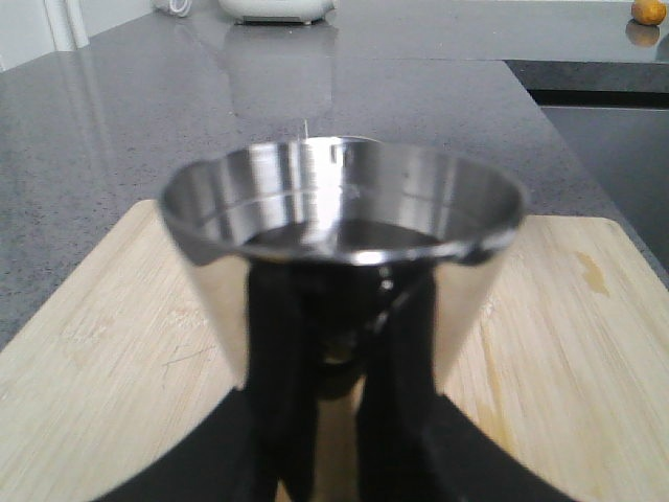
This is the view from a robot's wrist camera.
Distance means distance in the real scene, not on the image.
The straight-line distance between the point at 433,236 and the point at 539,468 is 9 centimetres.
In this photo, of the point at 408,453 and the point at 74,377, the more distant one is the point at 74,377.
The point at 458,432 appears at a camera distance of 7 centimetres.
